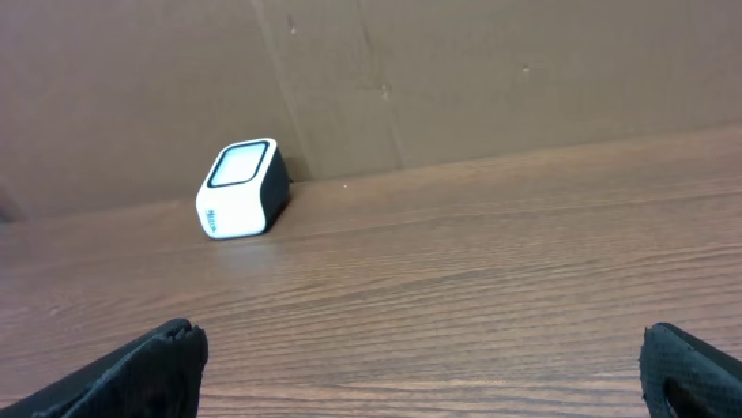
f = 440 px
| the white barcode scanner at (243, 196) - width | 12 centimetres |
